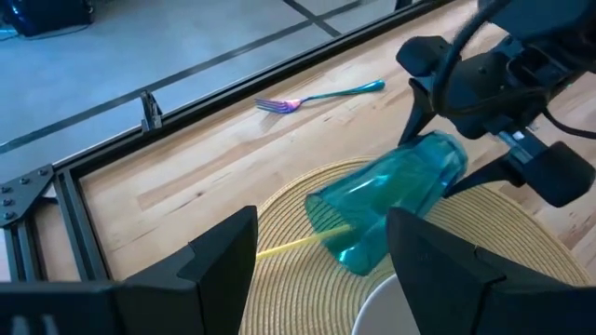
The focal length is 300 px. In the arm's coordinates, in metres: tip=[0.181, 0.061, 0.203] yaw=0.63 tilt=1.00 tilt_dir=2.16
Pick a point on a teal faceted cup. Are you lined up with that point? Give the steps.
Teal faceted cup: at (391, 197)
Spot straight below the gripper: (298, 330)
Gap right in the picture ≈ 0.082 m
Gap up in the picture ≈ 0.097 m
Picture right, in the arm's axes = (cos(yaw), sin(yaw)) = (cos(0.63), sin(0.63)) = (0.808, 0.589)
Picture up, in the arm's axes = (-sin(yaw), cos(yaw)) = (-0.589, 0.808)
Move = gap right × picture right + gap up × picture up = 0.082 × (0.808, 0.589) + 0.097 × (-0.589, 0.808) = (0.009, 0.127) m
New position = tip + move = (0.181, 0.061) + (0.009, 0.127) = (0.190, 0.188) m
Length of the move = √(0.009² + 0.127²) = 0.127 m
Lined up (within 0.02 m)? 0.127 ≥ 0.02, so no
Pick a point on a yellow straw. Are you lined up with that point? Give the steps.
Yellow straw: at (298, 244)
Spot straight below the gripper: (298, 330)
Gap right in the picture ≈ 0.000 m
Gap up in the picture ≈ 0.085 m
Picture right, in the arm's axes = (cos(yaw), sin(yaw)) = (cos(0.63), sin(0.63)) = (0.808, 0.589)
Picture up, in the arm's axes = (-sin(yaw), cos(yaw)) = (-0.589, 0.808)
Move = gap right × picture right + gap up × picture up = 0.000 × (0.808, 0.589) + 0.085 × (-0.589, 0.808) = (-0.050, 0.069) m
New position = tip + move = (0.181, 0.061) + (-0.050, 0.069) = (0.131, 0.130) m
Length of the move = √((-0.050)² + 0.069²) = 0.085 m
Lined up (within 0.02 m)? 0.085 ≥ 0.02, so no
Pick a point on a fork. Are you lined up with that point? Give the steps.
Fork: at (320, 96)
Spot straight below the gripper: (298, 330)
Gap right in the picture ≈ 0.033 m
Gap up in the picture ≈ 0.324 m
Picture right, in the arm's axes = (cos(yaw), sin(yaw)) = (cos(0.63), sin(0.63)) = (0.808, 0.589)
Picture up, in the arm's axes = (-sin(yaw), cos(yaw)) = (-0.589, 0.808)
Move = gap right × picture right + gap up × picture up = 0.033 × (0.808, 0.589) + 0.324 × (-0.589, 0.808) = (-0.164, 0.281) m
New position = tip + move = (0.181, 0.061) + (-0.164, 0.281) = (0.017, 0.342) m
Length of the move = √((-0.164)² + 0.281²) = 0.325 m
Lined up (within 0.02 m)? 0.325 ≥ 0.02, so no
